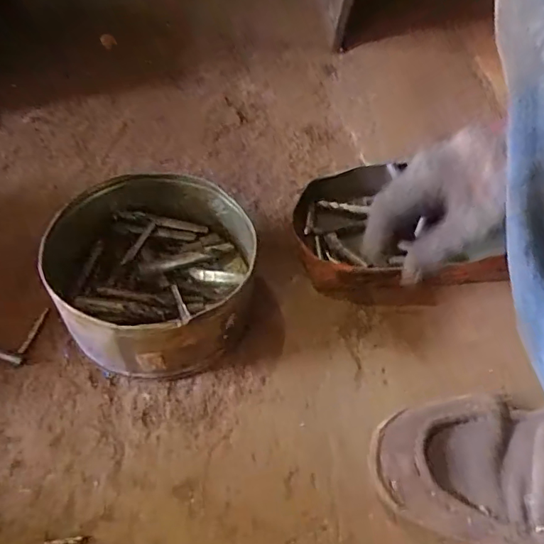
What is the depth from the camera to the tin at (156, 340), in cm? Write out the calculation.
Edges: (37, 266), (255, 266)
Actual span across the line of sight: about 21.5 cm
Span in the image = 255 - 37 = 218 px
Focal length: about 500 px
Distance = focal length * actual span / span in the image = 500 * 21.5 / 218 = 49.3 cm
